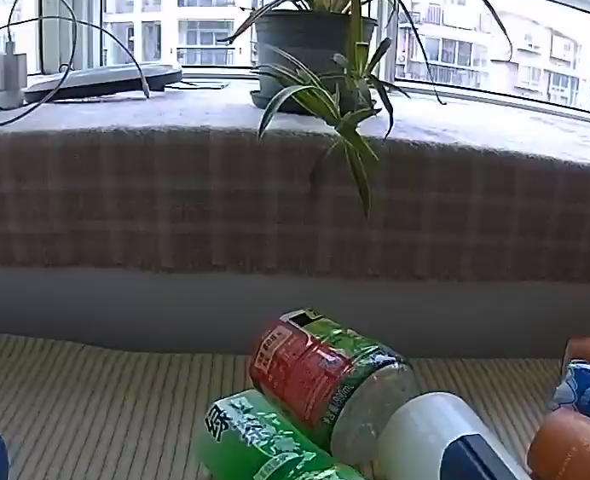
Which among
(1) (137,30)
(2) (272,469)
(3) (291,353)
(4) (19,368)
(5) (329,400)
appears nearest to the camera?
(2) (272,469)

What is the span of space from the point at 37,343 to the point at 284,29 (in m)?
0.41

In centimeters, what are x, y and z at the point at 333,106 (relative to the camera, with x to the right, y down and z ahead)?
(3.3, -10.6, 41.3)

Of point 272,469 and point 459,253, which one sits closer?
point 272,469

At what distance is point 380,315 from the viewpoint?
1.676ft

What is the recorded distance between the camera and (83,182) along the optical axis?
17.34 inches

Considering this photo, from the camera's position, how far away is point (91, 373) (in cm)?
41.3

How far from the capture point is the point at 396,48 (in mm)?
1176

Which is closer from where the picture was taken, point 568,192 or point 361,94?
point 361,94

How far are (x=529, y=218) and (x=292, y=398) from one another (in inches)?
12.26

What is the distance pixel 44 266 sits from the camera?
463 millimetres

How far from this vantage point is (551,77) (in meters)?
1.25

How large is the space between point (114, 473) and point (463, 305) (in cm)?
36.9

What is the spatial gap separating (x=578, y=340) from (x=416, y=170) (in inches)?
8.57

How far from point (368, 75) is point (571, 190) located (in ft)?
0.80

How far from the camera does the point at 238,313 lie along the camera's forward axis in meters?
0.50

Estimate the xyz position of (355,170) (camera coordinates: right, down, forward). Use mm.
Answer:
(47, -53, 401)

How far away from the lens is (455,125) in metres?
0.57

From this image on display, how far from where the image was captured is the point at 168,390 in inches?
15.93

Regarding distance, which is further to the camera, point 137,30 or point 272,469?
point 137,30

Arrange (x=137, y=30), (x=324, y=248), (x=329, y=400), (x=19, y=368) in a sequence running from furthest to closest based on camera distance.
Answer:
(x=137, y=30) > (x=324, y=248) > (x=19, y=368) > (x=329, y=400)

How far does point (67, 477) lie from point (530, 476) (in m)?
0.33

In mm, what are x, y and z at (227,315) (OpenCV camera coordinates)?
(-64, 72, 497)
